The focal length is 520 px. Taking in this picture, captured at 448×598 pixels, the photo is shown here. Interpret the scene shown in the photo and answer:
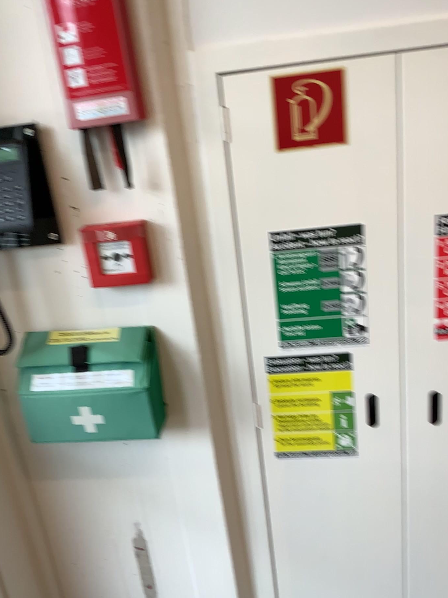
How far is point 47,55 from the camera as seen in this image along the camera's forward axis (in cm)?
102

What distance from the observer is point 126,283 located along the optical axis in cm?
116

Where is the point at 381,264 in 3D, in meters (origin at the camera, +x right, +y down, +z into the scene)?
(0.35, -0.08, 1.14)

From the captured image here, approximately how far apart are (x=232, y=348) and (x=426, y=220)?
1.70 feet

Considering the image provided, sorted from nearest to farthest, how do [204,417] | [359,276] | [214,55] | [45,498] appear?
1. [214,55]
2. [359,276]
3. [204,417]
4. [45,498]

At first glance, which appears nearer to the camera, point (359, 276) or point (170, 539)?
point (359, 276)

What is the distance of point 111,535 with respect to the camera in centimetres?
143

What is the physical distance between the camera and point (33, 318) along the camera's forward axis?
1.23 meters

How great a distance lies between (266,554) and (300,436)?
1.27 feet

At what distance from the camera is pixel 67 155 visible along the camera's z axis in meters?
1.09

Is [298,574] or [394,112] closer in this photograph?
[394,112]

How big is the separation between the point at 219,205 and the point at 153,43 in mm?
344

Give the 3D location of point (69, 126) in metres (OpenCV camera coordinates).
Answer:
(-0.31, -0.35, 1.05)

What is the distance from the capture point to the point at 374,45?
1002 mm

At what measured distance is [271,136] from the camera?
3.53 ft

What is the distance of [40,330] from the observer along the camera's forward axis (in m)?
1.23

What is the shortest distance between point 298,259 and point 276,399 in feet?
1.17

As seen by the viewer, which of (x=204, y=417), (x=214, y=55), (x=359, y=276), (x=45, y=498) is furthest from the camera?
(x=45, y=498)

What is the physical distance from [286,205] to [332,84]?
0.26 metres

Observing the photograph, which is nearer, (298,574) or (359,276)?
(359,276)

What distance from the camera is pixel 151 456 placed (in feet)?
4.35

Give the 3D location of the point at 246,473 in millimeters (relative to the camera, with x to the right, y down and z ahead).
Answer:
(59, 453, 1366)

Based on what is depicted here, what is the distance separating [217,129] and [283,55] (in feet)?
0.63
